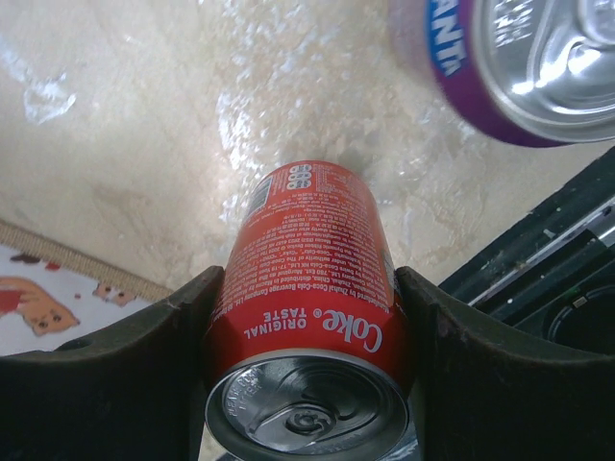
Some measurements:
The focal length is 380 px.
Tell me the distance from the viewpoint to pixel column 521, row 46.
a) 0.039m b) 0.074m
b
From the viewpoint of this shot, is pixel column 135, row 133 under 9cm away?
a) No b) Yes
a
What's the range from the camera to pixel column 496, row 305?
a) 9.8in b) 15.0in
a
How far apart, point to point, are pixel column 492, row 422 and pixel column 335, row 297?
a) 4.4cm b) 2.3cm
a
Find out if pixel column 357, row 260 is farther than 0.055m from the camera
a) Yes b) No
a
